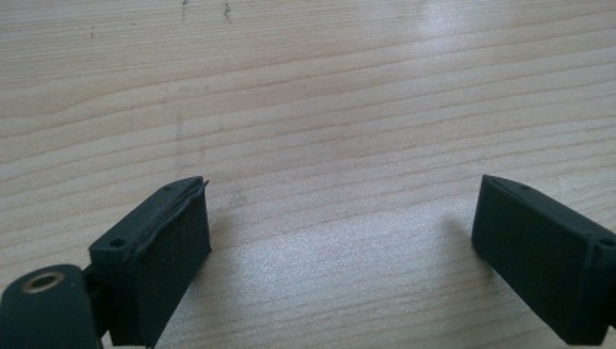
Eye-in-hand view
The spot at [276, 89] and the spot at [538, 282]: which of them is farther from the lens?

spot at [276, 89]

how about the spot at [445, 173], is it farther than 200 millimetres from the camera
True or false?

False.

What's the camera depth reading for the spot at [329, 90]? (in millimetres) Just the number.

131

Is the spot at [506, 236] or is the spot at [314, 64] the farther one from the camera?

spot at [314, 64]

